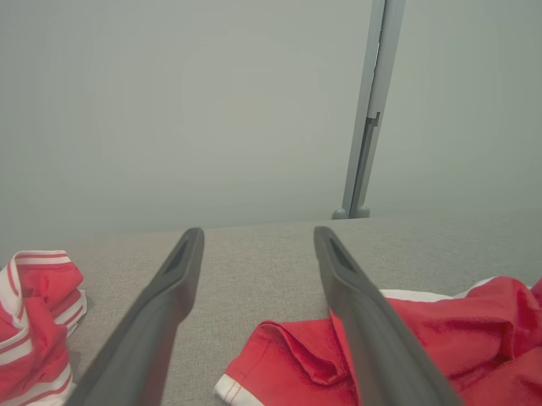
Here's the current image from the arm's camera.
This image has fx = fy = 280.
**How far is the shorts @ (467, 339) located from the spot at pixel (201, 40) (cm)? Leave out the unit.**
63.8

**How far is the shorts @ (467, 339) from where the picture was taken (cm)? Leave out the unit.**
21.2

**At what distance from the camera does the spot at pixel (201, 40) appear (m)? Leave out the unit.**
0.568

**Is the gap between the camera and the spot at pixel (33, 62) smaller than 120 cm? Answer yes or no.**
yes

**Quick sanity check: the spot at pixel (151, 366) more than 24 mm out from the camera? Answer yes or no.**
yes

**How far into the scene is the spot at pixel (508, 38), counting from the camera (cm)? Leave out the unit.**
66.8

